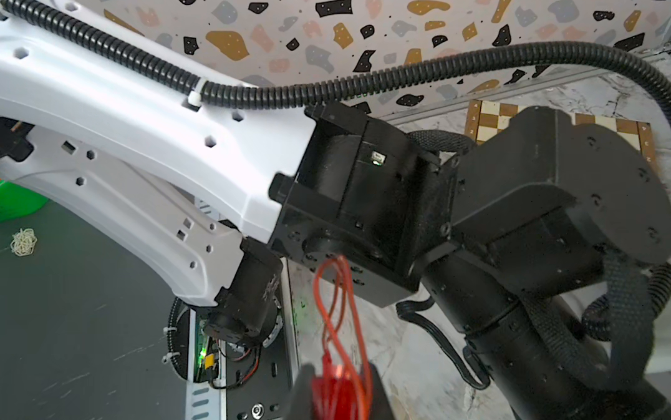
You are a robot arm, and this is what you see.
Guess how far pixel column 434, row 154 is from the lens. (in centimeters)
24.3
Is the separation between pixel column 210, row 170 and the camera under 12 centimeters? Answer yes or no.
No
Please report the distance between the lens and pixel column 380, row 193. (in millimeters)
203
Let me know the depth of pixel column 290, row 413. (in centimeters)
8.3
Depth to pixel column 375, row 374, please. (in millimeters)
95
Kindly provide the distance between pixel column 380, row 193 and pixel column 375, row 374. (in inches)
4.6
